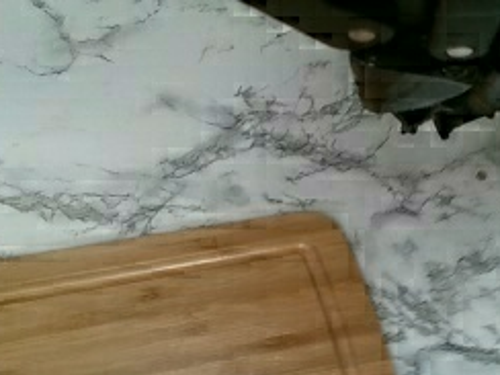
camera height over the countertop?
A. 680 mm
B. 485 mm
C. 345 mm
C.
